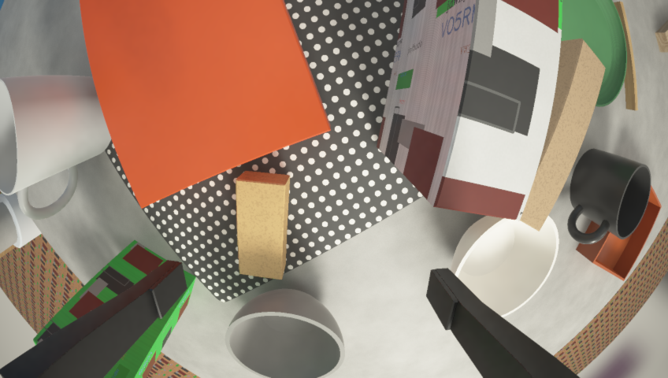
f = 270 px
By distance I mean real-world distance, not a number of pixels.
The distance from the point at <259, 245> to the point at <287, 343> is 123 mm.
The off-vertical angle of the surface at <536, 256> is 26°.
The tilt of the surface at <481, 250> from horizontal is 0°.
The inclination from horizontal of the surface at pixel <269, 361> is 77°.
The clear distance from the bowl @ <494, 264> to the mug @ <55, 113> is 298 mm.
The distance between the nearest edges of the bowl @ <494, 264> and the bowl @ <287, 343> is 90 mm.
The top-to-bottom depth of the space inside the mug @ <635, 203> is 62 mm.
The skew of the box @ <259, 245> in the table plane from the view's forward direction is 9°.
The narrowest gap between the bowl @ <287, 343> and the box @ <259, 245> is 12 mm.
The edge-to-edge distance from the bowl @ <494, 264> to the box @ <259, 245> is 127 mm.
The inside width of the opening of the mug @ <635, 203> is 71 mm.
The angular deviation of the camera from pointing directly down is 19°.
